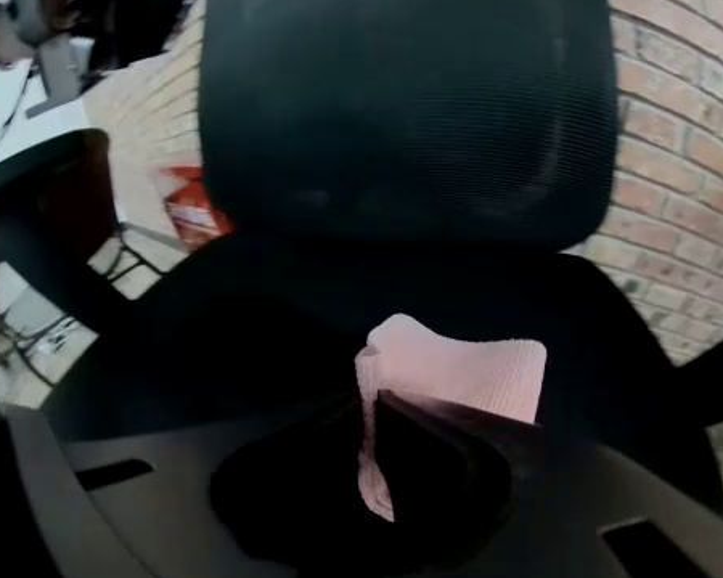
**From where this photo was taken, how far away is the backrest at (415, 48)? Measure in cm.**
about 16.5 cm

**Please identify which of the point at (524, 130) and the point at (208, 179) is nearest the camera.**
the point at (524, 130)

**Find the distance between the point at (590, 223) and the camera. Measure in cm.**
about 21.6 cm

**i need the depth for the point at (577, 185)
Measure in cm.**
about 18.8 cm

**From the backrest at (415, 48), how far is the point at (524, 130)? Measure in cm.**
about 13.3 cm

